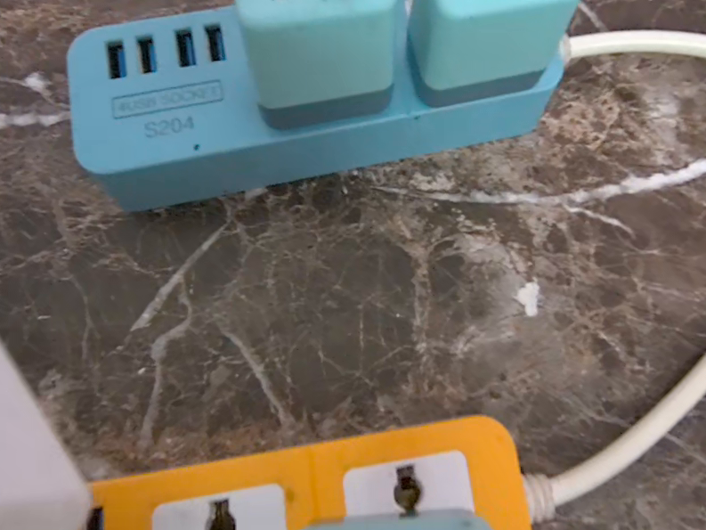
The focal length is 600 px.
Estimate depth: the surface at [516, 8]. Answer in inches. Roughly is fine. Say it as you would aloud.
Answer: six inches
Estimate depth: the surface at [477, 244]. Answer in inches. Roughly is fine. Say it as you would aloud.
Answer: eight inches
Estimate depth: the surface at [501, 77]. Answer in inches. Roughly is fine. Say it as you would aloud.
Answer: seven inches
